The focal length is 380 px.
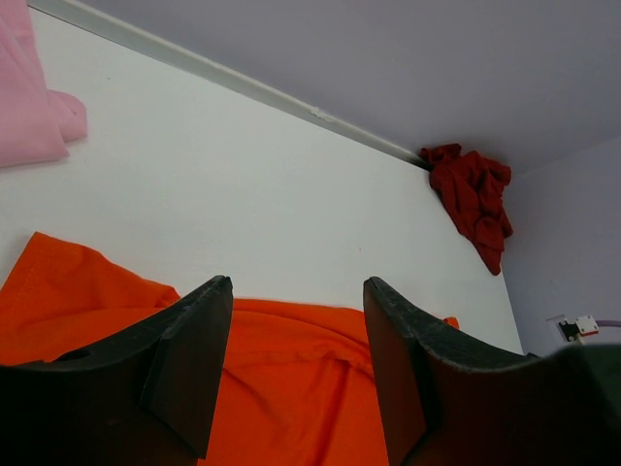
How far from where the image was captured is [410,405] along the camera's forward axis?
80 millimetres

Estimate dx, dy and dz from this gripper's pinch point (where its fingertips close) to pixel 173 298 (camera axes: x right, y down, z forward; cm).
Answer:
(-12.4, 3.9, 20.1)

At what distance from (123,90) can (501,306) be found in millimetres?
760

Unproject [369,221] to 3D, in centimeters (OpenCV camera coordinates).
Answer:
(8.6, -2.6, 58.7)

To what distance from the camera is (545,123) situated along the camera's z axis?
2.275 ft

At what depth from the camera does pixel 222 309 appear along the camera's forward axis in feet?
0.44

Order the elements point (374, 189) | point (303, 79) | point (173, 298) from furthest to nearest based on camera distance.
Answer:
1. point (374, 189)
2. point (303, 79)
3. point (173, 298)

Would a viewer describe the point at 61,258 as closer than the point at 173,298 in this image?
Yes

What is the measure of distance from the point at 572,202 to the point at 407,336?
35.02 inches

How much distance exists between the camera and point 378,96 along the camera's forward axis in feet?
1.96

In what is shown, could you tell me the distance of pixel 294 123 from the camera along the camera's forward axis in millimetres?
549

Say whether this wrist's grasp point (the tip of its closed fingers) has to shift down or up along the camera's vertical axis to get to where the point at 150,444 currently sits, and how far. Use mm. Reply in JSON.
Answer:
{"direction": "down", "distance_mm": 25}

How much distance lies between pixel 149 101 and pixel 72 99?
8.2cm

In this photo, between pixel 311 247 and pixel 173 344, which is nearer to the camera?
pixel 173 344

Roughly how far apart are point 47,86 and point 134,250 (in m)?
0.17

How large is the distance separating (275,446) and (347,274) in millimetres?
231

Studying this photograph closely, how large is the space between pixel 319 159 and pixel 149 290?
317 mm

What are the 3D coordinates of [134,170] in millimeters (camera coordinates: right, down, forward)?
(-177, -67, 374)

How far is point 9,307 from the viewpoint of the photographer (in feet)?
0.90

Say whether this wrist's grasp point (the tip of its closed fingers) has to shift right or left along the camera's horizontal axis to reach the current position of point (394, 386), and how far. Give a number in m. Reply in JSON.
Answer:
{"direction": "right", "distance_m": 0.026}

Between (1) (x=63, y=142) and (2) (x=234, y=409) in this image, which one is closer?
(1) (x=63, y=142)

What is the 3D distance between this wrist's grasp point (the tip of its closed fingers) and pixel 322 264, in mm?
349

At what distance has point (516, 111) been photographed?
2.141 feet

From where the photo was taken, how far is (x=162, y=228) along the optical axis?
0.38 meters

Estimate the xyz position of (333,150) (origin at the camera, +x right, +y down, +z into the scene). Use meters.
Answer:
(0.031, -0.135, 0.585)

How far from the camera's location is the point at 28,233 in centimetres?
30.2

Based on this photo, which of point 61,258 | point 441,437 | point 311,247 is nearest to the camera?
point 441,437
